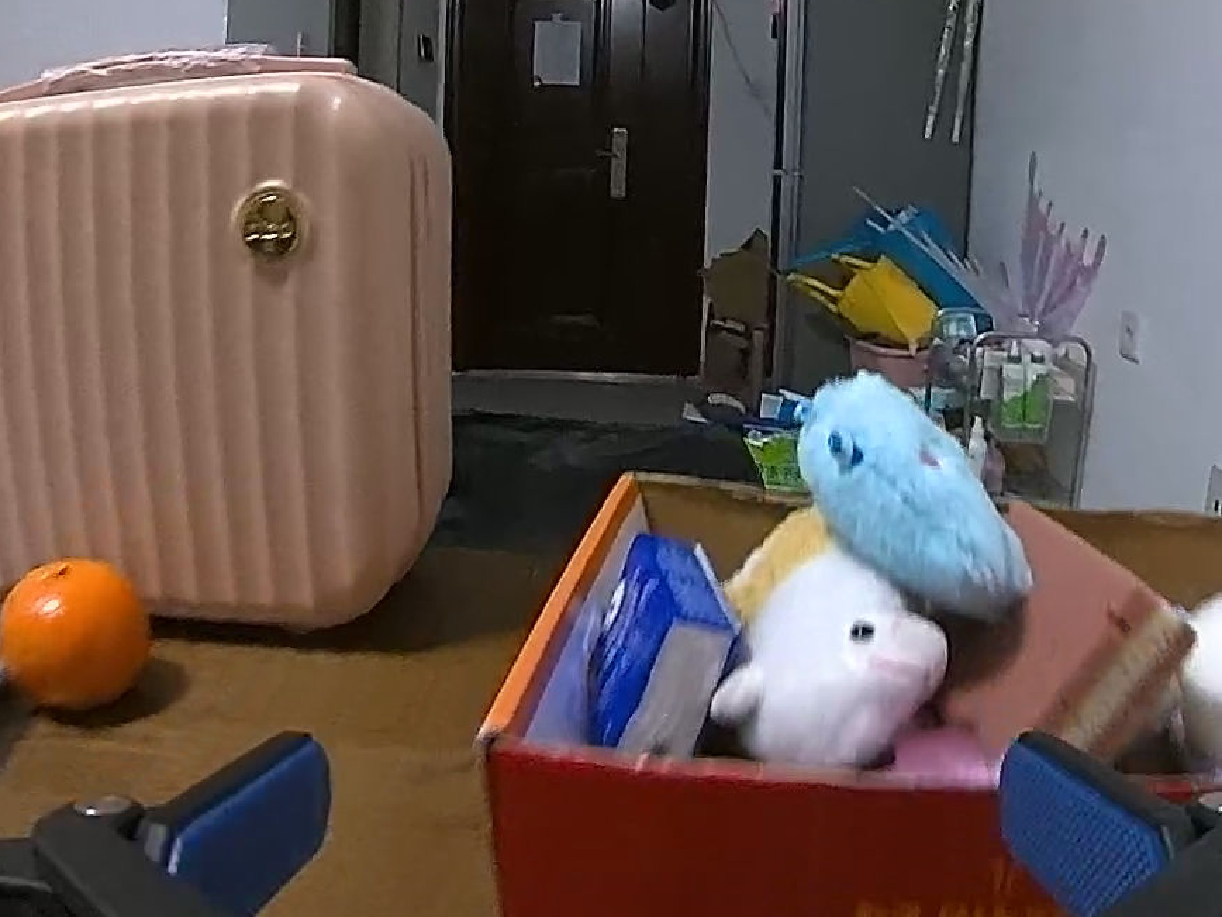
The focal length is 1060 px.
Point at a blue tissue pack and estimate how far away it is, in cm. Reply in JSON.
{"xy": [651, 640], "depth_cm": 29.3}
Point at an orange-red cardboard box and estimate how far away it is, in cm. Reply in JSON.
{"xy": [744, 868], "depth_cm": 23.4}
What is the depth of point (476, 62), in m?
4.43
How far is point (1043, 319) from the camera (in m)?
2.21
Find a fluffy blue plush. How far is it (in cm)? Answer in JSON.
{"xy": [908, 496], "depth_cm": 28.8}
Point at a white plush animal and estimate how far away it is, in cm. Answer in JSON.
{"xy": [836, 661], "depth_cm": 27.3}
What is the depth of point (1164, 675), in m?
0.27
